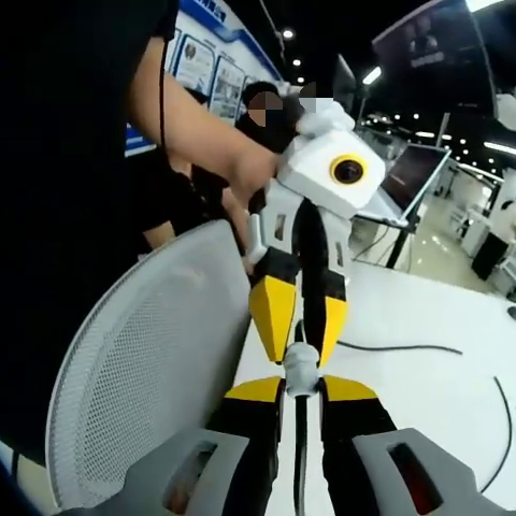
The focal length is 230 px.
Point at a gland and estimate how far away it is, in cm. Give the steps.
Position in the image: (301, 366)
Edge pixels: (284, 371), (318, 367)
Apparent size = √((318 − 284)² + (371 − 367)²) = 34 px
Physical size ≈ 1.8 cm
Depth = focal length × physical size / apparent size = 230 × 1.8 / 34 = 12.2 cm
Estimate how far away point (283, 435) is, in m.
0.230
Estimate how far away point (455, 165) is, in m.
4.414
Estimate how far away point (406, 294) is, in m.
0.546
